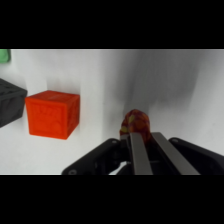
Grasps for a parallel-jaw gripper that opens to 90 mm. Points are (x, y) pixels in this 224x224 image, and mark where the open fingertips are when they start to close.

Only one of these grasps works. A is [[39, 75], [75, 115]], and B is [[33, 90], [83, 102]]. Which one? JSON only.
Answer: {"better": "B", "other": "finger_hits_object"}

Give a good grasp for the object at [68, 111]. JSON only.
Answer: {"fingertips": [[40, 86], [77, 132]]}

